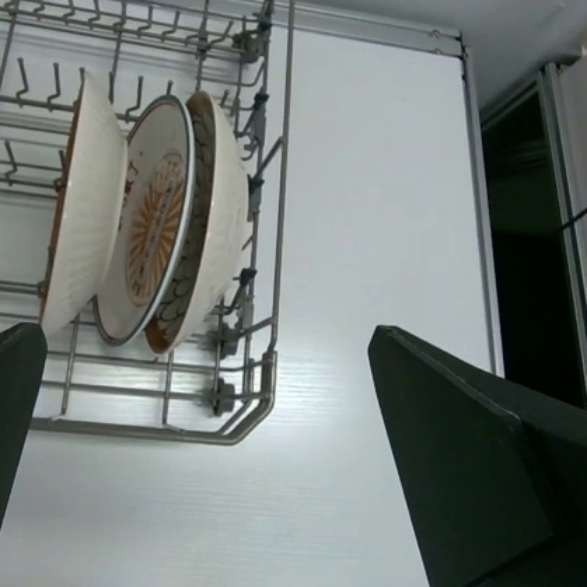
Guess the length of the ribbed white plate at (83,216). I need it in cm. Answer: Probably 15.7 centimetres.
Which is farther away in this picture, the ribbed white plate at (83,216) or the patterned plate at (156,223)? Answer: I think the patterned plate.
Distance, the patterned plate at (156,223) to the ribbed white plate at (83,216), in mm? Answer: About 80 millimetres.
